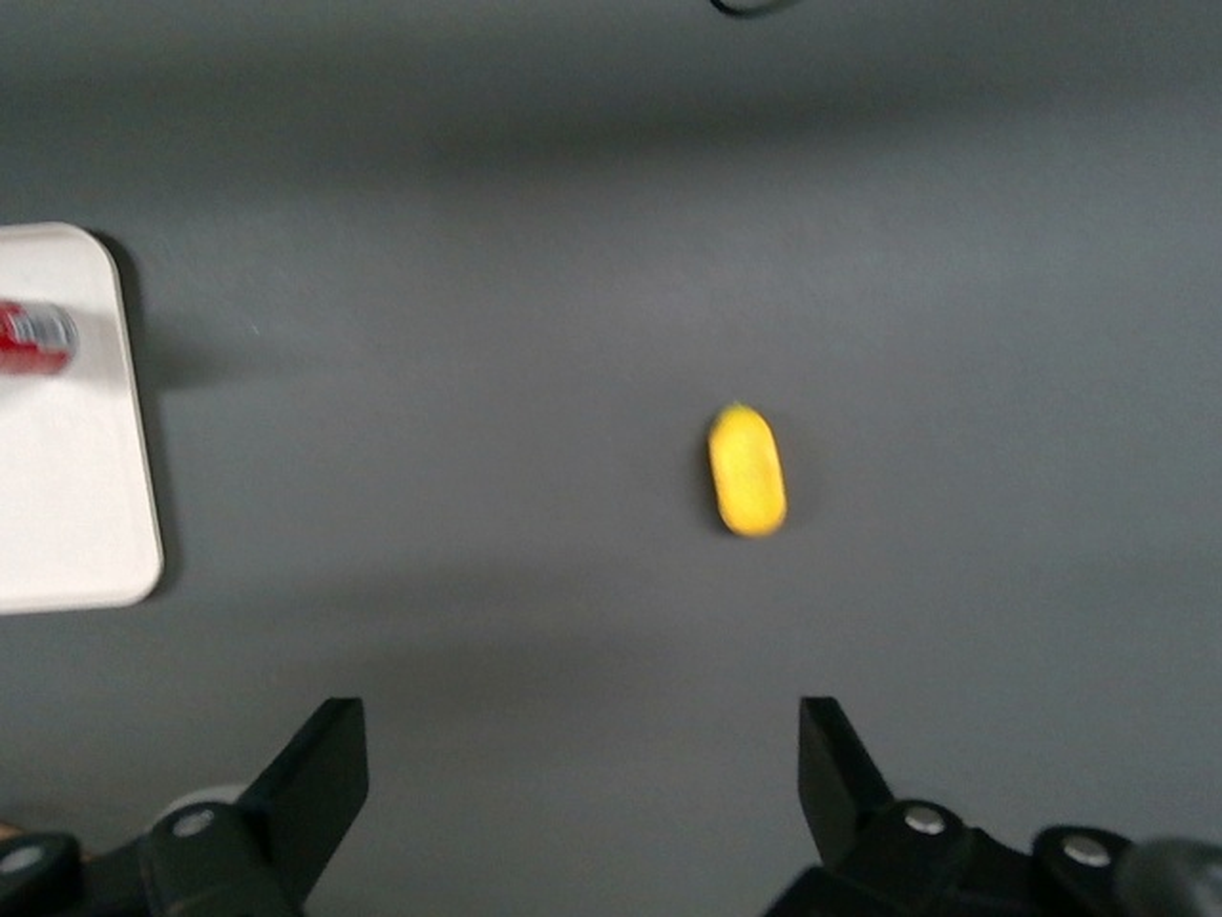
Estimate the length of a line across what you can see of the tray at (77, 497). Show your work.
True size ≈ 27.1 cm
Edge pixels: (83, 230), (83, 608)
Size in pixels = 608 − 230 = 378 px
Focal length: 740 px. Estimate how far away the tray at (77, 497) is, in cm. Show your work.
Depth = focal length × true size / size in pixels = 740 × 27.1 / 378 = 53.1 cm
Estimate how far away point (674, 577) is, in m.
0.537
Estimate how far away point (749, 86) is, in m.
0.495
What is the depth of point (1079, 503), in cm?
53.2
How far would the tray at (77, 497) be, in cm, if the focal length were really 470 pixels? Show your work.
Depth = focal length × true size / size in pixels = 470 × 27.1 / 378 = 33.7 cm
